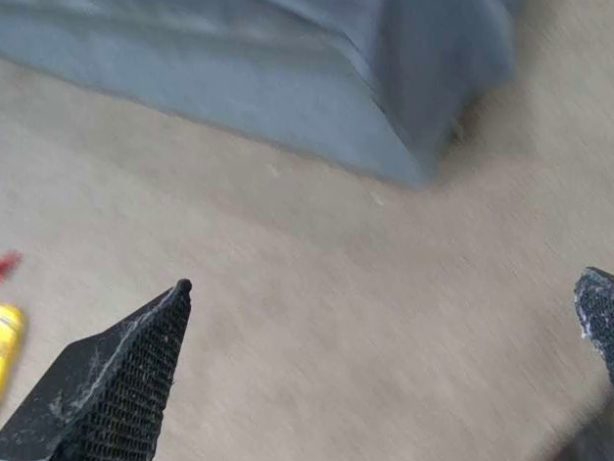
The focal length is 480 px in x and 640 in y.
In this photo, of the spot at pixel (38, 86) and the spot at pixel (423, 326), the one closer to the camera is the spot at pixel (423, 326).
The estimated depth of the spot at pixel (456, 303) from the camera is 542 millimeters.
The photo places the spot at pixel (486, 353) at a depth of 498 millimeters.
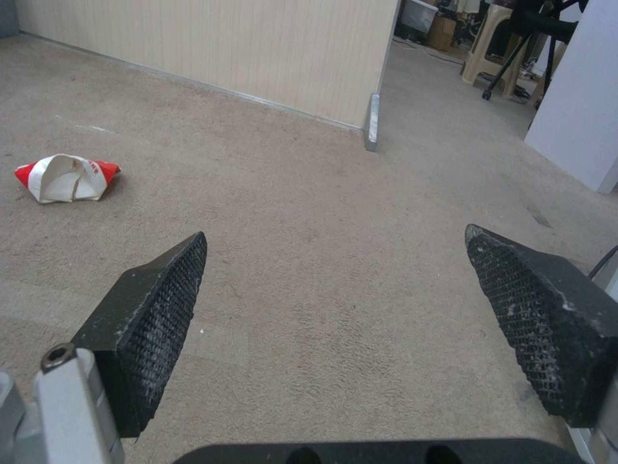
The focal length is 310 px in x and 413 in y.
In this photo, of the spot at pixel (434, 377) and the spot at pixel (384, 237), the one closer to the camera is the spot at pixel (434, 377).
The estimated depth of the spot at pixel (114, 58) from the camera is 1129 millimeters.
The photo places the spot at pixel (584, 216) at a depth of 1153 millimeters.
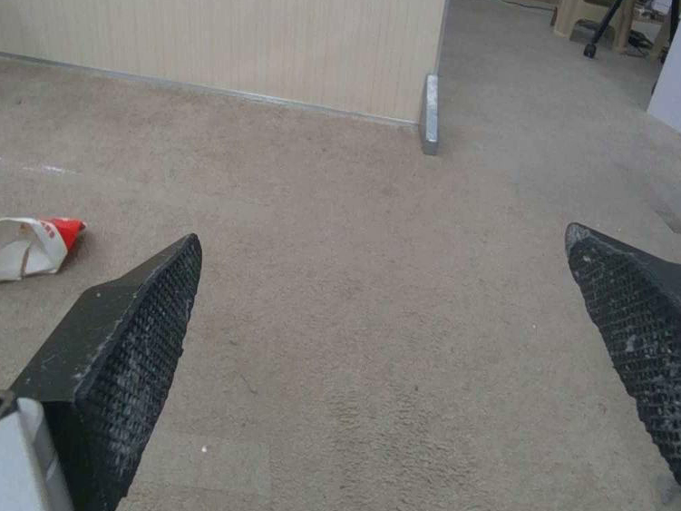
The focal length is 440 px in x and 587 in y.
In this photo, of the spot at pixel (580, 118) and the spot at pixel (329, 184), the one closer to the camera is the spot at pixel (329, 184).
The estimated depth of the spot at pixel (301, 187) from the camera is 905 millimeters.
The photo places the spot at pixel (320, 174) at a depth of 949 millimeters.
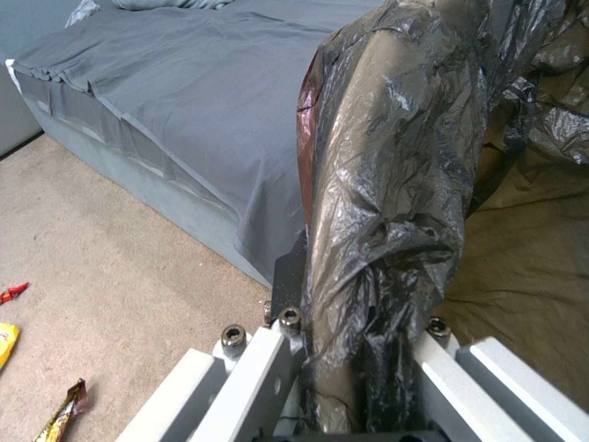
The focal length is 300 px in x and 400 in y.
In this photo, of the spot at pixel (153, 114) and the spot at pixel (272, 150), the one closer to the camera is the spot at pixel (272, 150).
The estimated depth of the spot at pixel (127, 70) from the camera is 718 millimeters.
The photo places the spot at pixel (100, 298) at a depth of 721 millimeters.
